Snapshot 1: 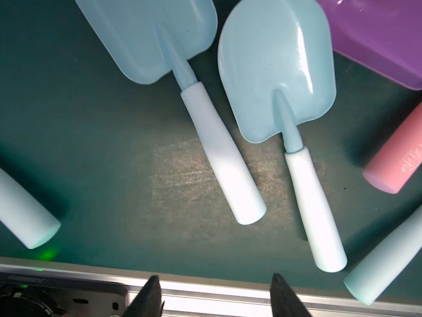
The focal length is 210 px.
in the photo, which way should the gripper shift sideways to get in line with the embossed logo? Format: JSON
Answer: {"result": "right"}
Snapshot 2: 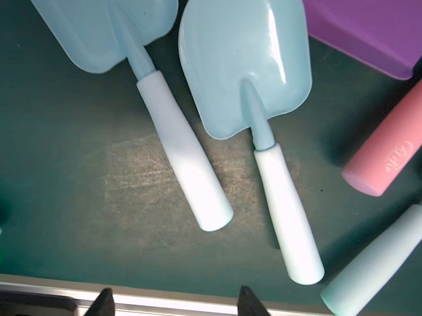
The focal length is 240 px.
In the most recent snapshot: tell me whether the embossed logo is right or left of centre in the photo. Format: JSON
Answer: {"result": "right"}
